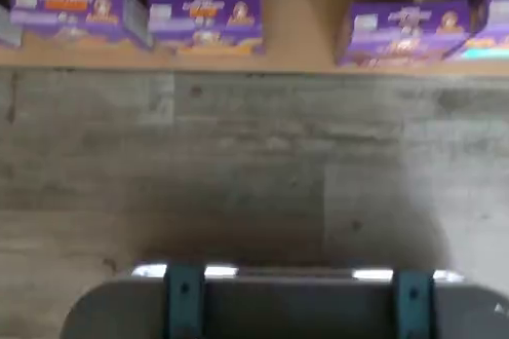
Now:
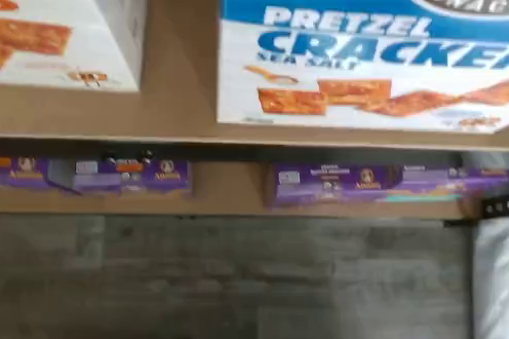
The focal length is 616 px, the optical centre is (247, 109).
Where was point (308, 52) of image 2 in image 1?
out of view
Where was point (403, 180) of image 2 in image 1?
[488, 25]
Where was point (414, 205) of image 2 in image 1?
[491, 64]
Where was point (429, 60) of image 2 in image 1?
out of view
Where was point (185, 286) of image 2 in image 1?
[254, 142]
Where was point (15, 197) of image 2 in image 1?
[90, 53]
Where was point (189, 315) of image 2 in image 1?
[258, 170]
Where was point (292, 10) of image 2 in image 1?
out of view
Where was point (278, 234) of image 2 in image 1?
[347, 95]
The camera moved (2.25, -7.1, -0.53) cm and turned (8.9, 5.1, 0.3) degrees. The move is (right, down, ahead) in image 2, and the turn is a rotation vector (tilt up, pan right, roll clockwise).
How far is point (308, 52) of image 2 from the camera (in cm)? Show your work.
Same point in image 1: out of view, so can't triangulate
Estimated depth ≈ 20.8 cm
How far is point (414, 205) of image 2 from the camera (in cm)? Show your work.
Same point in image 1: (491, 64)
Lens distortion: small
Corrected for the turn = (491, 64) rotated by (-8.9, -5.1, -0.3) degrees = (430, 159)
Disparity in y = 159 − 205 = -46 px
Pixels from centre = 159 − 109 = 50 px
Depth = (focal length × move down − pixels from centre × move ahead) / disparity = (616 × (-7.1) − 50 × (-0.53)) / (-46) = (-4373.6 − (-26.5)) / (-46) = -4347.1 / (-46) = 94.5 cm
